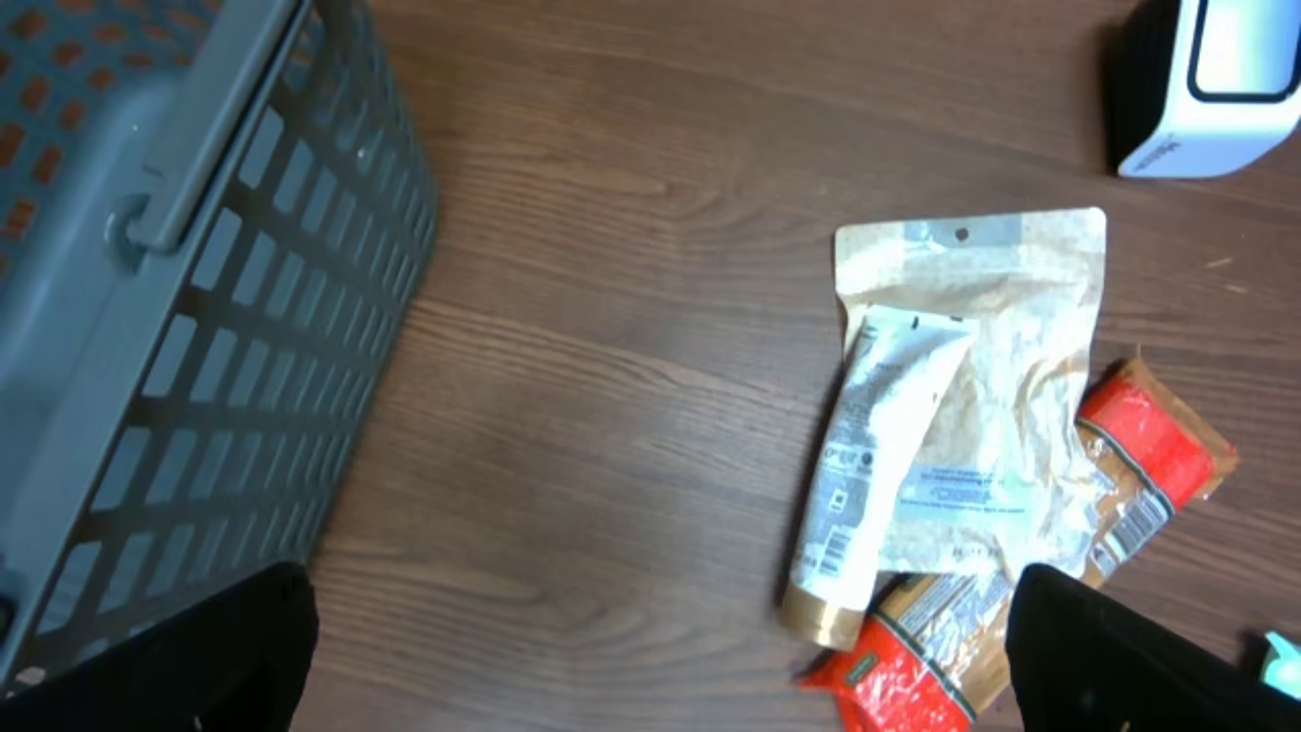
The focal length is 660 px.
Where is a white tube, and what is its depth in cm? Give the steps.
Position in the image: (909, 346)
Edges: (799, 633), (924, 313)
Size in the image = √((924 − 799)² + (633 − 313)²) = 344 px
Real size ≈ 21.1 cm
Distance = focal length × real size / size in the image = 660 × 21.1 / 344 = 40.5 cm
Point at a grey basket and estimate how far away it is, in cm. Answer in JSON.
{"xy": [218, 181], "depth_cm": 18.6}
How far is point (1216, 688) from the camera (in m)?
0.062
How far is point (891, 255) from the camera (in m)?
0.444
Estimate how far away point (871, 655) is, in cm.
39.0
